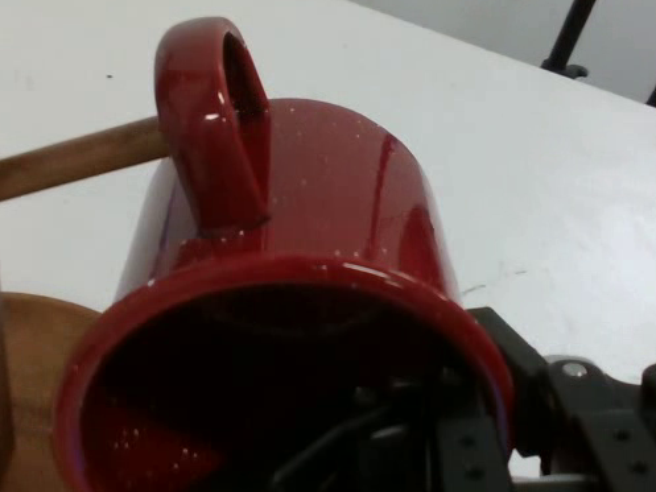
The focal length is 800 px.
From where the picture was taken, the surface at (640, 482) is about 10.6 centimeters away.
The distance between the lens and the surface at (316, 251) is 13.5 centimeters.
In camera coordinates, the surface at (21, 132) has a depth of 41.6 centimeters.
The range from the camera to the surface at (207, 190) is 13.8 centimeters.
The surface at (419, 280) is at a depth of 14.0 centimeters.
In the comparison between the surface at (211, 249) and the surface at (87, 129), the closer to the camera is the surface at (211, 249).
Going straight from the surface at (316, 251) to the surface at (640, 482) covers 6.1 centimeters.
